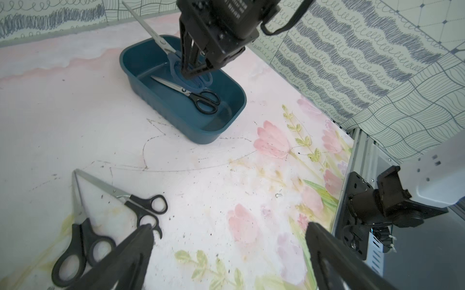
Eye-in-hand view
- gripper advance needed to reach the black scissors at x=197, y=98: 326mm
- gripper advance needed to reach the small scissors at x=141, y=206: 125mm
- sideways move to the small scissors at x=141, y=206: 140mm to the left
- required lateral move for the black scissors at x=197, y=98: Left
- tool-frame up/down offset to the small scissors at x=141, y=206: 115mm down
